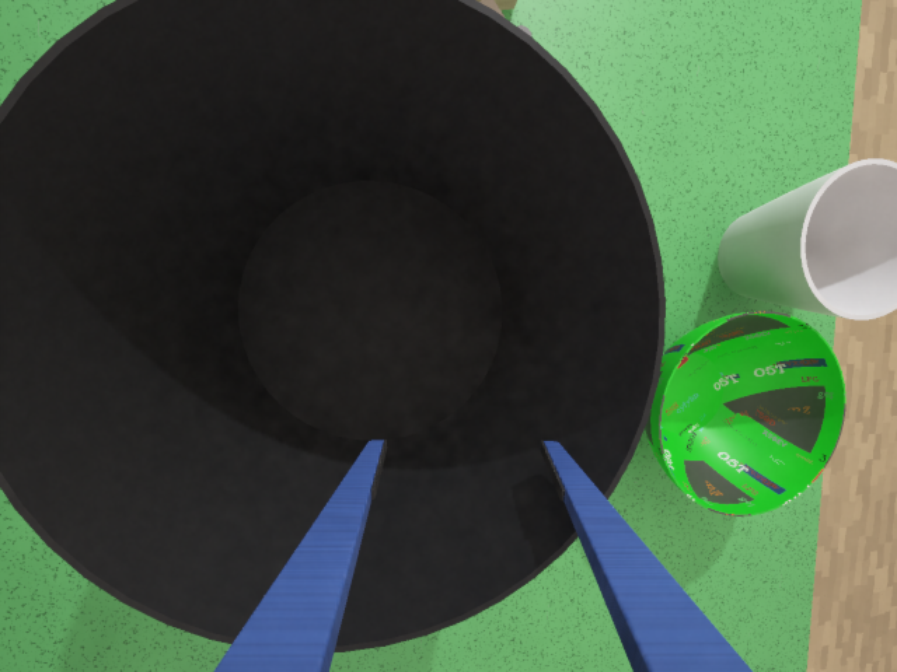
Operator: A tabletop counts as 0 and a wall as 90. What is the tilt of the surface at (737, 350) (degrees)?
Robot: 51 deg
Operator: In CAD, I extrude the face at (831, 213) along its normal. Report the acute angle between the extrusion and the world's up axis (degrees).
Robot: 78 deg
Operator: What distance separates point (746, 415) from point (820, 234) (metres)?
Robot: 0.159 m
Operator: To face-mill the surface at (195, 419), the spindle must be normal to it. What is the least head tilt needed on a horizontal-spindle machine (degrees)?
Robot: 5 deg
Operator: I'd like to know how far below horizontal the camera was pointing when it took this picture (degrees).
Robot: 81 deg
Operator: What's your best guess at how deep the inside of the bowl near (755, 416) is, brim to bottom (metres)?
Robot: 0.063 m
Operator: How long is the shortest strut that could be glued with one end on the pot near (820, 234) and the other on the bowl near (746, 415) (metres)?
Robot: 0.011 m
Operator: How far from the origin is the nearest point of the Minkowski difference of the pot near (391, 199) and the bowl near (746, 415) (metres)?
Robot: 0.090 m
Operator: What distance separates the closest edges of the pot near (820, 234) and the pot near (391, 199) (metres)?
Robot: 0.168 m
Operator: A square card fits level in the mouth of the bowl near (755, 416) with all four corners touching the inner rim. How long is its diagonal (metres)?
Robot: 0.142 m
